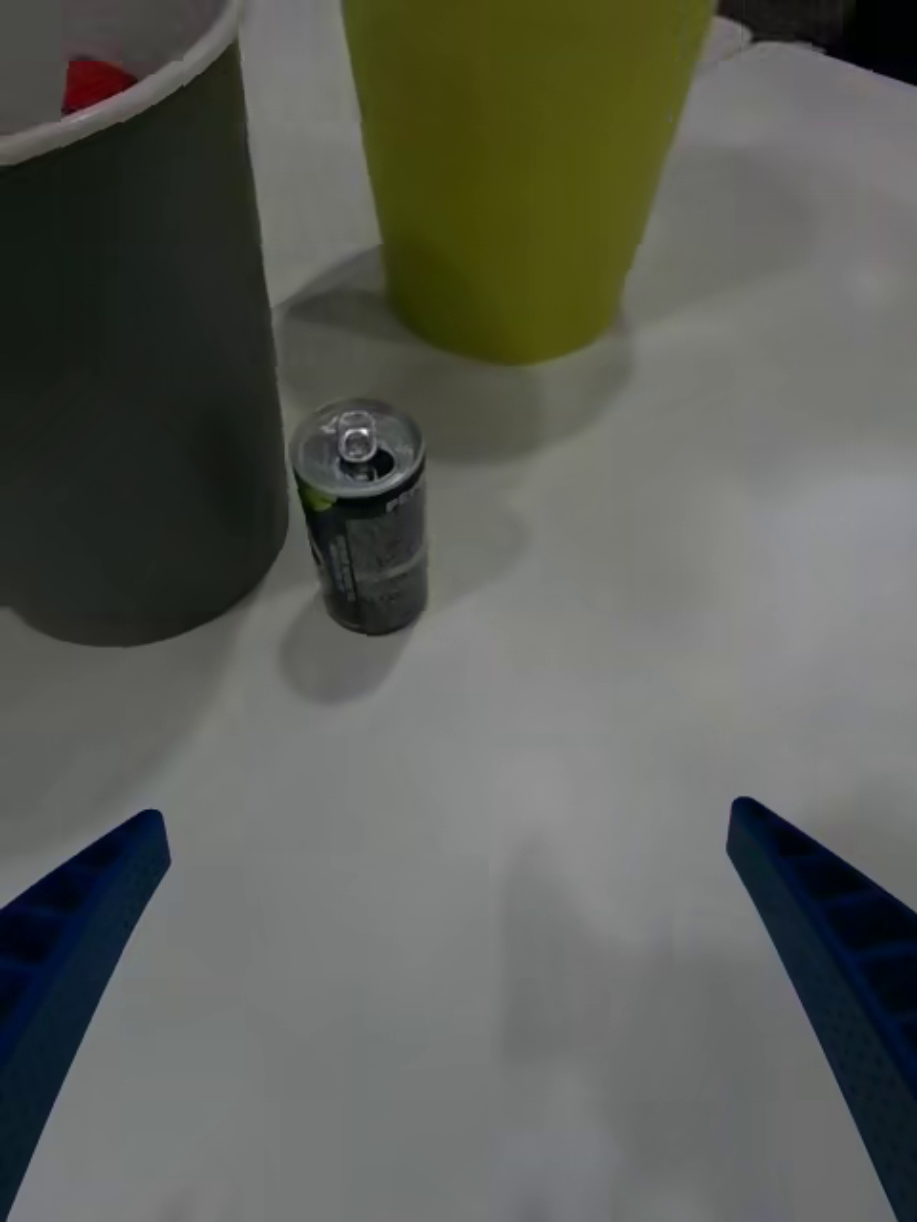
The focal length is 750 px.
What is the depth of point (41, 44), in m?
0.291
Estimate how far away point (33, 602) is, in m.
0.324
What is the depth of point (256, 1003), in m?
0.276
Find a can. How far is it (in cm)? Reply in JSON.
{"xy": [362, 512], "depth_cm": 28.4}
